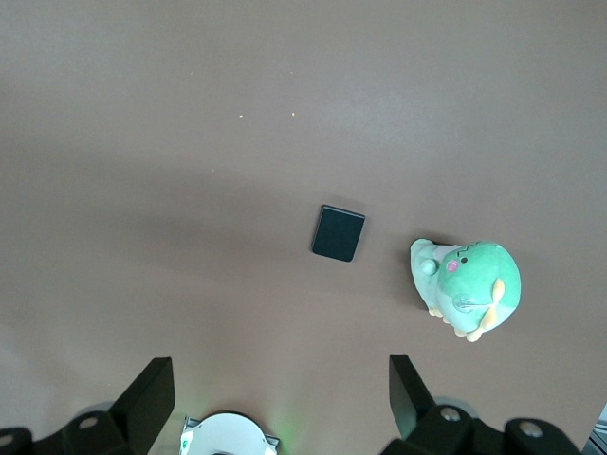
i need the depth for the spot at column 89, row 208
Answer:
61.9 cm
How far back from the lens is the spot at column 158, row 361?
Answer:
14.7 cm
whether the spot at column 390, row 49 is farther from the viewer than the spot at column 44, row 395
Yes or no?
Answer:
No
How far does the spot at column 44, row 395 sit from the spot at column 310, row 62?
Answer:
79.0 cm
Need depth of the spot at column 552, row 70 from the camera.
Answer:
55.7 cm
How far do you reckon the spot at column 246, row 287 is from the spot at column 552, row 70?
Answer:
60.1 cm
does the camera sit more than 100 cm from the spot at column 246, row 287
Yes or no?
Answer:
No
